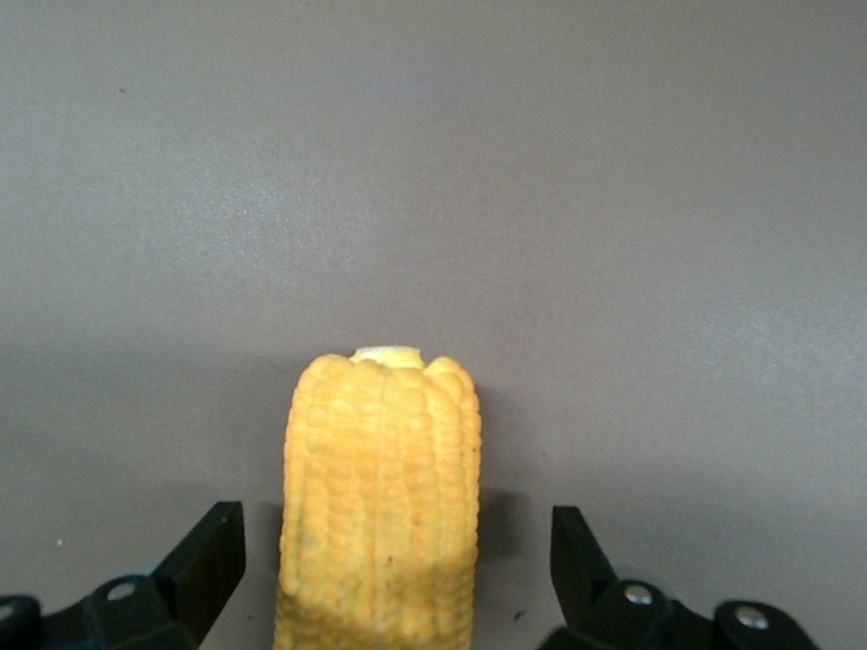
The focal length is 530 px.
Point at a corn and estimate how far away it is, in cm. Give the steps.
Pixel: (384, 440)
Edges: (285, 495), (477, 506)
Apparent size = sqrt((477 - 285)^2 + (506 - 495)^2) = 192 px
Actual size: about 4.7 cm
Distance = focal length * actual size / apparent size = 530 * 4.7 / 192 = 13.0 cm
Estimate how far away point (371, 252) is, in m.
0.17
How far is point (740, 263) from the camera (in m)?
0.17
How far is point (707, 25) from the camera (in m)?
0.17
